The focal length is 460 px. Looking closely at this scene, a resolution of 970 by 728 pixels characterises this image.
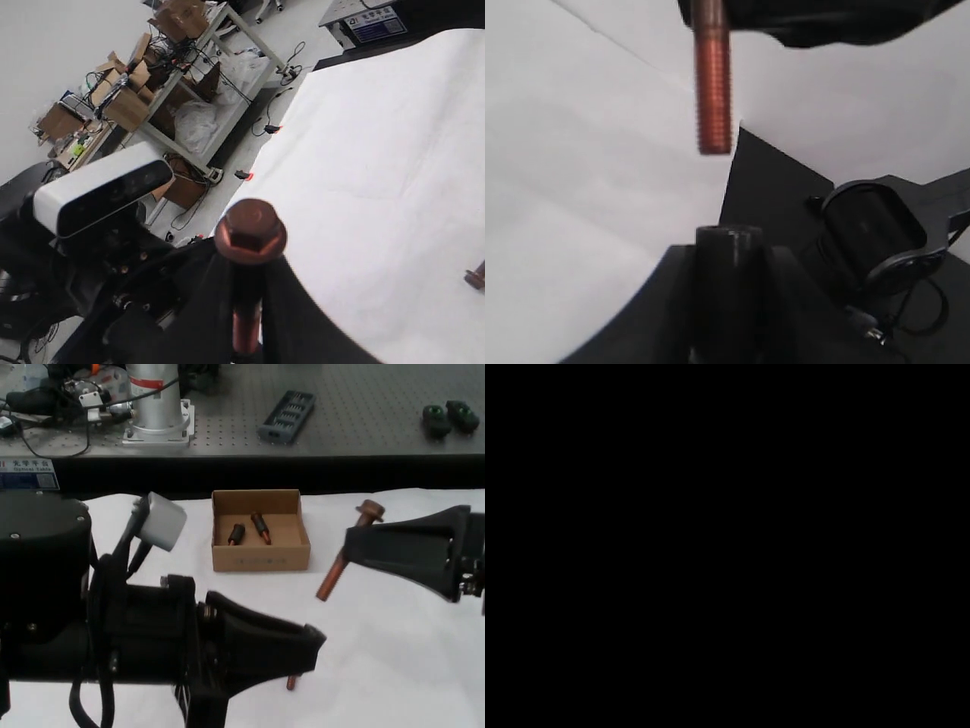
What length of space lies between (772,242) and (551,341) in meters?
0.28

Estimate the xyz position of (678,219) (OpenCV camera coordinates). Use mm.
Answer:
(-53, 41, 505)

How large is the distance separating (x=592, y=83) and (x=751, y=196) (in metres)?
0.26

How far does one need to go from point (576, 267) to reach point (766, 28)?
31.2 cm

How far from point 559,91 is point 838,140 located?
0.41 meters

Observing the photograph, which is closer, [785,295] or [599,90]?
[785,295]

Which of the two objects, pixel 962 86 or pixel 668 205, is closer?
pixel 668 205

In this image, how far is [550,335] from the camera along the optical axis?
349mm

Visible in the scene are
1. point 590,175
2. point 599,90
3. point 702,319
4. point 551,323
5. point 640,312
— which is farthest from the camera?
point 599,90

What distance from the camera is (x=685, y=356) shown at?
0.336ft

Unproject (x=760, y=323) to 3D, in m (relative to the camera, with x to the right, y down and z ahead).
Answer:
(0.008, 0.033, 0.111)

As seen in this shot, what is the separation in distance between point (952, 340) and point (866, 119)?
31.4cm

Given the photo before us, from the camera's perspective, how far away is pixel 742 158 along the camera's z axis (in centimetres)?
66.8

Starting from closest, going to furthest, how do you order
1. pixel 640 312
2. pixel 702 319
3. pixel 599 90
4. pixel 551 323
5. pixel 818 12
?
pixel 640 312, pixel 702 319, pixel 818 12, pixel 551 323, pixel 599 90

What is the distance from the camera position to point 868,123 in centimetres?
69.4

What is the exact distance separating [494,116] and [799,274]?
1.494 ft

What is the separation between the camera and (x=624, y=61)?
0.69 meters

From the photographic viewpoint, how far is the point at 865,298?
0.43 meters

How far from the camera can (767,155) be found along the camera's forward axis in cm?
71.2

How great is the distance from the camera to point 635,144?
557 millimetres

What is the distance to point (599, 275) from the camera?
406 mm

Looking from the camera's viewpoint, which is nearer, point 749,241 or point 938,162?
point 749,241

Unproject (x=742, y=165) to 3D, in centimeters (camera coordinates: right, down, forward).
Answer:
(2.1, -2.3, 65.4)
